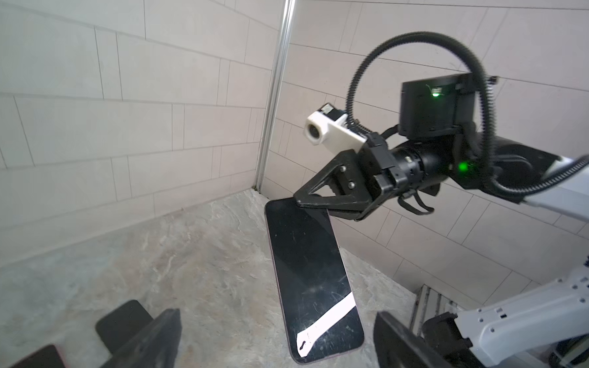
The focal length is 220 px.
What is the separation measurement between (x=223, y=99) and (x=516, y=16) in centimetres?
73.5

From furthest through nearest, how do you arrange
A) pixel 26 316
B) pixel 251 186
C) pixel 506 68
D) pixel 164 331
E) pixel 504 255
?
pixel 251 186, pixel 504 255, pixel 506 68, pixel 26 316, pixel 164 331

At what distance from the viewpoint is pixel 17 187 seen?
0.40 m

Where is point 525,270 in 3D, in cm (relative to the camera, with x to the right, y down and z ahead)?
(56.9, 20.1, 59.3)

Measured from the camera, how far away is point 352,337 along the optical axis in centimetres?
19.6

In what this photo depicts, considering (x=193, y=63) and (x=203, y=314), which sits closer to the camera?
(x=203, y=314)

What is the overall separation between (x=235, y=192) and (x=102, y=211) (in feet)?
1.55

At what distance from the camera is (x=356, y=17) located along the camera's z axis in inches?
27.35

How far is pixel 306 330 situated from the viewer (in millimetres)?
192

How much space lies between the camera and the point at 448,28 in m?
0.59

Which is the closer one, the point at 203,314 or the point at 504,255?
the point at 203,314

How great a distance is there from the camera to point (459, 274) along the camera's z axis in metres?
0.67

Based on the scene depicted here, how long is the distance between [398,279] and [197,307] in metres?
0.64

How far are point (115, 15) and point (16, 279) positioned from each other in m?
0.54

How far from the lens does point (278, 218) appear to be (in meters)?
0.24

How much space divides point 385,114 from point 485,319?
1.692ft

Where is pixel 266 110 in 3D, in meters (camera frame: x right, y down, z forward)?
(-0.119, -0.275, 0.906)

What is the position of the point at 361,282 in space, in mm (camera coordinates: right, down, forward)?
(191, 270, 653)

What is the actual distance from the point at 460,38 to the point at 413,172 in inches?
20.19

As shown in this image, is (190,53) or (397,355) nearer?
(397,355)

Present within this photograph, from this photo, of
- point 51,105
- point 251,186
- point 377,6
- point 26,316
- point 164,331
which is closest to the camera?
point 164,331

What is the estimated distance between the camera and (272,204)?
246 mm

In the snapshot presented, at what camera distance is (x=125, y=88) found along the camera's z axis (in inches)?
19.63
